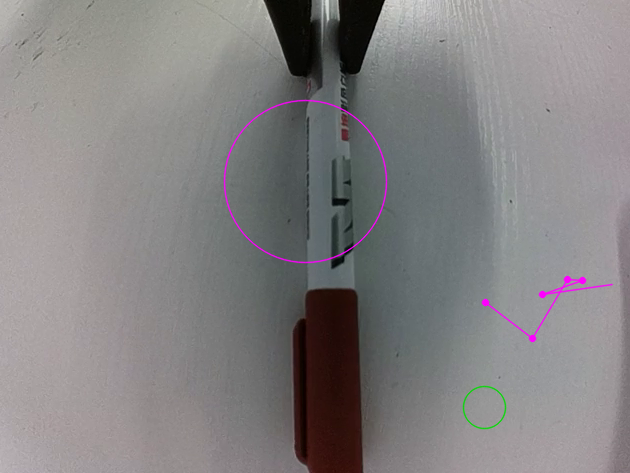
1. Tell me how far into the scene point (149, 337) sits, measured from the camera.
7.7 cm
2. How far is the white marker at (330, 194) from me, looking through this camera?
7.5 cm
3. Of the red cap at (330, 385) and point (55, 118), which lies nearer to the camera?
The red cap at (330, 385)
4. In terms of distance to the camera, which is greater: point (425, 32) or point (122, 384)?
Point (425, 32)
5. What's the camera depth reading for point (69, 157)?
9.1 cm
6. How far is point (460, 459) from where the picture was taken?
6.6 cm
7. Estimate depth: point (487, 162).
8.5 cm
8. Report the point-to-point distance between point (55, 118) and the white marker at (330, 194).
10.7 cm
